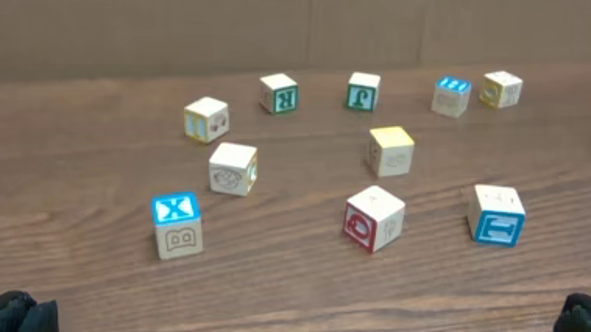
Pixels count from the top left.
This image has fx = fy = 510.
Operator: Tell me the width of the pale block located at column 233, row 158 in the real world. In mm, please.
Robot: 37 millimetres
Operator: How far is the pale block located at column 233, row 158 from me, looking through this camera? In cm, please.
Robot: 39.5 centimetres
